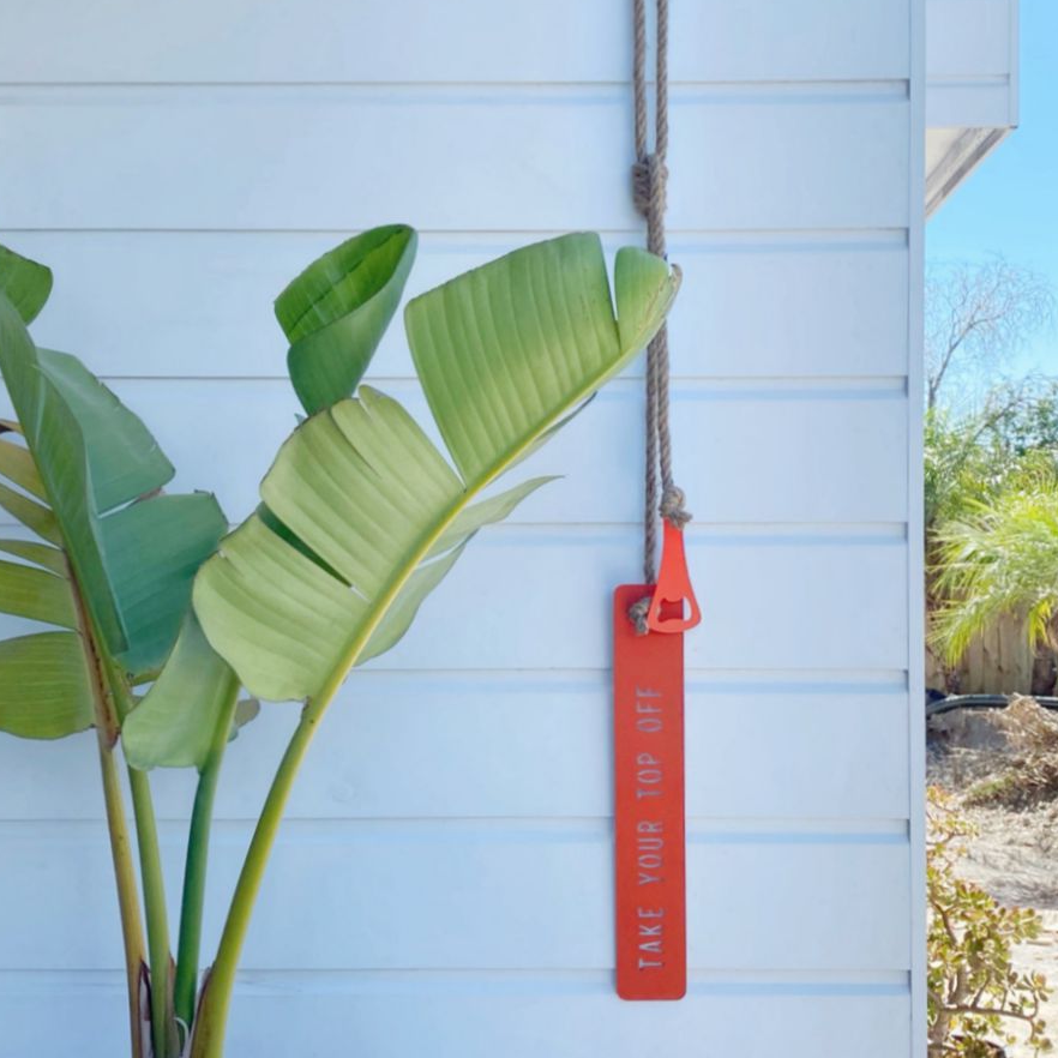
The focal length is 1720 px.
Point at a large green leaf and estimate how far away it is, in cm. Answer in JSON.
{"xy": [403, 479], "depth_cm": 147.9}
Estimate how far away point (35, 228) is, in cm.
191.0
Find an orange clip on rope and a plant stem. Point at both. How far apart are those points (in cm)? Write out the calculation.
Orange clip on rope: at (673, 588), depth ≈ 181.7 cm
Plant stem: at (198, 867), depth ≈ 160.6 cm
Gap in the image plane ≈ 52.7 cm
Depth gap = 181.7 - 160.6 = 21.1 cm
Straight-line distance = sqrt(gap in the image plane^2 + depth gap^2) = sqrt(52.7^2 + 21.1^2) = 56.8 cm
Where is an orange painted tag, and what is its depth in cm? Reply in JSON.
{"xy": [649, 809], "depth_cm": 185.8}
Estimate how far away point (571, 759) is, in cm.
187.4
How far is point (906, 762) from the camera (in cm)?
186.9
